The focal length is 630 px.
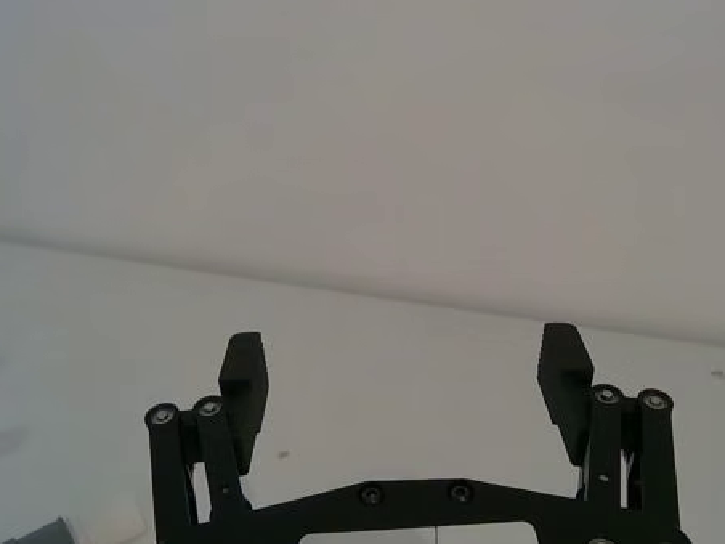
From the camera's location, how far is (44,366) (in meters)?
0.405

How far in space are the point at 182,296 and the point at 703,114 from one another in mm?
373

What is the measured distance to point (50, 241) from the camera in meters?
0.545

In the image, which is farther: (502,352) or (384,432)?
(502,352)

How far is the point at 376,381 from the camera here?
0.404 m

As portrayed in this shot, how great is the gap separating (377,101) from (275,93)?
7.2 cm

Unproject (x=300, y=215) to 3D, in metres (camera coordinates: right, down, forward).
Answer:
(-0.046, -0.042, 0.478)

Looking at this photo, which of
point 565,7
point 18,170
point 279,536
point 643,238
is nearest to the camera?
point 279,536

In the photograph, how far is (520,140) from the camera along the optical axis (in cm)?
40.8

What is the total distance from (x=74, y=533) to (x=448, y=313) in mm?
282

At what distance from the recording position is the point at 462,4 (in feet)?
1.228

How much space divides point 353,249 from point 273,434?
0.168m

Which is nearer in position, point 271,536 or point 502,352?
point 271,536

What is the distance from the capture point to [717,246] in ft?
1.364

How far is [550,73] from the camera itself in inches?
15.07

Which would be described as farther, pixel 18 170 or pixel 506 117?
pixel 18 170

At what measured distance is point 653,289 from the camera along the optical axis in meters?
0.443

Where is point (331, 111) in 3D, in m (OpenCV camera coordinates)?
(-0.021, -0.109, 0.430)

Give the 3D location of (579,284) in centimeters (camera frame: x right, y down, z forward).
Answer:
(15.8, 0.9, 45.3)

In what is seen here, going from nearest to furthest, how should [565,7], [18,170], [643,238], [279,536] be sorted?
[279,536], [565,7], [643,238], [18,170]

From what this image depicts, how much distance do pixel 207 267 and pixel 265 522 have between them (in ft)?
1.403

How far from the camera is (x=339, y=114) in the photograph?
429 millimetres

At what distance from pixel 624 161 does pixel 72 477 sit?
0.375 metres
